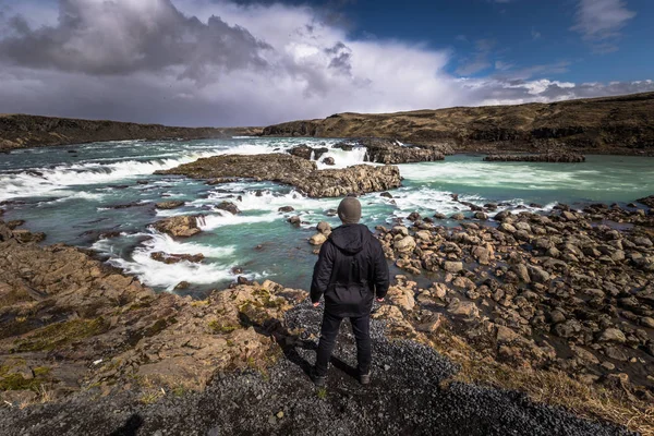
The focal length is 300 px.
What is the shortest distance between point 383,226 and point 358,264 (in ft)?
48.0

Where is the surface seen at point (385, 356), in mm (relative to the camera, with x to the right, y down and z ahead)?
(1125, 2680, 5746)

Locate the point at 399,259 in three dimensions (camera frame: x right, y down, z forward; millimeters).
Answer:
(3277, 1897, 13469)

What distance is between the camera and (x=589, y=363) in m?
7.48

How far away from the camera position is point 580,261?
43.5ft

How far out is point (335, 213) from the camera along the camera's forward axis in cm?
2197

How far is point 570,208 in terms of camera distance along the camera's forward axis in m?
22.9

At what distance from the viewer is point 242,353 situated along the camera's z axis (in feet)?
19.0

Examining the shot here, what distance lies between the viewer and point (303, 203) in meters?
25.0

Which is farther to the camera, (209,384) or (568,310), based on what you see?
(568,310)

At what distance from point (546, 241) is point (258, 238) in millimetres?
14957

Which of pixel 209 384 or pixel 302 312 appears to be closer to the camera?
pixel 209 384

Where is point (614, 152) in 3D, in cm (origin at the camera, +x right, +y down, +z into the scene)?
(6025, -1383, 6250)

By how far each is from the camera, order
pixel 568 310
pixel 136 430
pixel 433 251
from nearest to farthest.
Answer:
1. pixel 136 430
2. pixel 568 310
3. pixel 433 251

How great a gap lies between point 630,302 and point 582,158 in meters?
58.4

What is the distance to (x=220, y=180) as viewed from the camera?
32.6 meters

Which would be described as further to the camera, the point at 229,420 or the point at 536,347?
the point at 536,347

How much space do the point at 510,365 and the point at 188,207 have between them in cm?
2121

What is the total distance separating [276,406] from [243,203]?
20.7m

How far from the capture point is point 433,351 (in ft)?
19.3

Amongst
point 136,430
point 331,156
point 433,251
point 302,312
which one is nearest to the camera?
point 136,430

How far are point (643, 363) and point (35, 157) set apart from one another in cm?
7445

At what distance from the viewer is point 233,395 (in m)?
4.83
